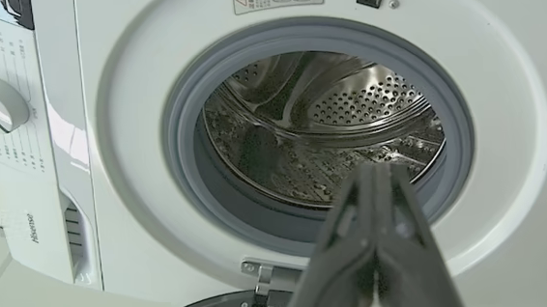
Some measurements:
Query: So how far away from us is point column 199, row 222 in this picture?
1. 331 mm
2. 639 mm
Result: 2
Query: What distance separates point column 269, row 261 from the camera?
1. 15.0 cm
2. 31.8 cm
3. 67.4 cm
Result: 3
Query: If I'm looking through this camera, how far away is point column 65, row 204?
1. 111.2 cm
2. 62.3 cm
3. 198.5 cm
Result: 2
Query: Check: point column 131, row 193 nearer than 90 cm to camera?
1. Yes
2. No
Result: 1
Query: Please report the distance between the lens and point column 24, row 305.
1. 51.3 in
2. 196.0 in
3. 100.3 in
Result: 1
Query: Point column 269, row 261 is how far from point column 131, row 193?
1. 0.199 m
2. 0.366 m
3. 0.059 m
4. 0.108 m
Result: 1
